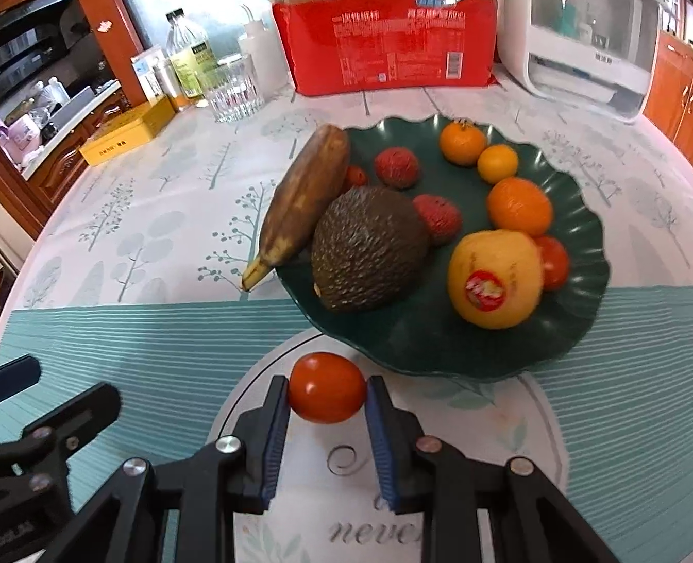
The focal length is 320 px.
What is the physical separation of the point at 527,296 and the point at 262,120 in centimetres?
37.1

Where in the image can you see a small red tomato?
[327, 387]

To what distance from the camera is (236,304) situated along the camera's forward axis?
20.4cm

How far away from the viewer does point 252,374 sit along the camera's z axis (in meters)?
0.174

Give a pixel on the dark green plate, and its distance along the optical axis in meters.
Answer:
(439,350), 0.152 meters

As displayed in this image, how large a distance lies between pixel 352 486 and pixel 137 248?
0.276 meters

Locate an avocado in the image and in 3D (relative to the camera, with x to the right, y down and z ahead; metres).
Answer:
(367,250), at (0.010, -0.015, 0.147)

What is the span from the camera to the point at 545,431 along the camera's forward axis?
0.437 feet

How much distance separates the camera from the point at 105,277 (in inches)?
9.52

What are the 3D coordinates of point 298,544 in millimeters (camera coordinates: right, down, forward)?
(-22, 133, 117)

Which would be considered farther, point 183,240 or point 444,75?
point 444,75

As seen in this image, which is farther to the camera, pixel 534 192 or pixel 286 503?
pixel 534 192

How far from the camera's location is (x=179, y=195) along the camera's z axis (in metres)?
0.292

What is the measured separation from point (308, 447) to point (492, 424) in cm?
9.9

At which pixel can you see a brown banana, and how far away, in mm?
(308, 201), 167 mm

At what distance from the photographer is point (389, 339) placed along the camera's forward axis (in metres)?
0.156

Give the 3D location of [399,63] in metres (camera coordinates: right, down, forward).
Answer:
(0.072, -0.285, 0.334)

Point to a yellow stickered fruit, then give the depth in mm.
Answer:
(496,286), 132 mm

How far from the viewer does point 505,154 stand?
8.46 inches

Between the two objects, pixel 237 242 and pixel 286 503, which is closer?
pixel 286 503

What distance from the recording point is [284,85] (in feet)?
1.430

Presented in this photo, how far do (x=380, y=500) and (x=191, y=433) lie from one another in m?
0.115
